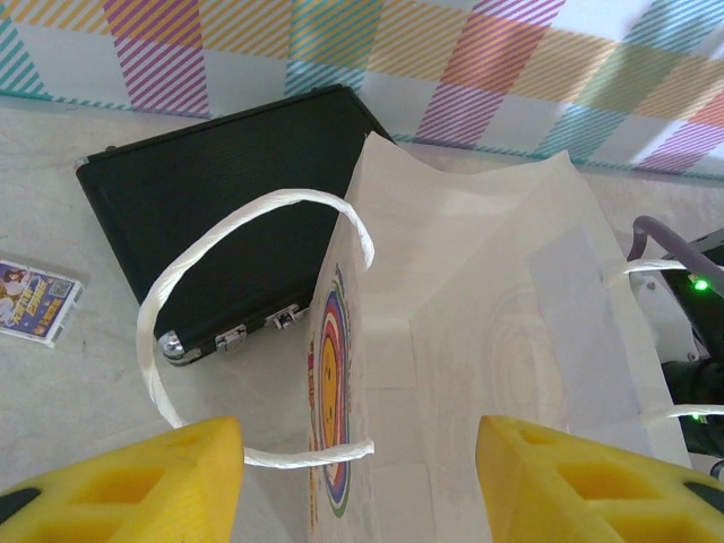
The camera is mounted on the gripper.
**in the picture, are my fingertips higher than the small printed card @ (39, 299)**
No

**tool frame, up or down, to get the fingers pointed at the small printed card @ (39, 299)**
Down

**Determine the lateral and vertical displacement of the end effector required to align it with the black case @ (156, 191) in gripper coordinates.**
Left by 176 millimeters and down by 35 millimeters

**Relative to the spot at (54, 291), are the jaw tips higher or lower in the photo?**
Lower

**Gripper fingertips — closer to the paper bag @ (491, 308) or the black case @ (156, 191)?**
The paper bag

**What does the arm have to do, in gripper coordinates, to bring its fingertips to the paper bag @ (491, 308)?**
Right by 92 millimeters, down by 81 millimeters and forward by 192 millimeters

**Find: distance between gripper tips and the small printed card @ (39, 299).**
398 millimeters

